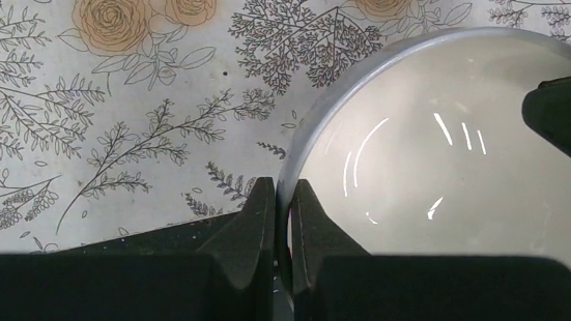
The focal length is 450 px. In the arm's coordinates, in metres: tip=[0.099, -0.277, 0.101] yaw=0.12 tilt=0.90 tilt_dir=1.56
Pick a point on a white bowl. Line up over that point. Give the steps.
White bowl: at (439, 181)
Going straight down, the gripper lands at: (261, 164)
Offset right in the image ≈ 0.062 m
Offset up in the image ≈ -0.001 m
Image right, in the arm's axes = (cos(yaw), sin(yaw)) = (cos(0.12), sin(0.12)) = (0.993, 0.120)
Image up, in the arm's axes = (-sin(yaw), cos(yaw)) = (-0.120, 0.993)
Move = offset right × image right + offset up × image up = 0.062 × (0.993, 0.120) + (-0.001) × (-0.120, 0.993) = (0.062, 0.006) m
Goal = tip + move = (0.099, -0.277) + (0.062, 0.006) = (0.161, -0.271) m
Distance to move = √(0.062² + 0.006²) = 0.062 m
Lined up to begin with (within 0.02 m)? 0.062 ≥ 0.02, so no
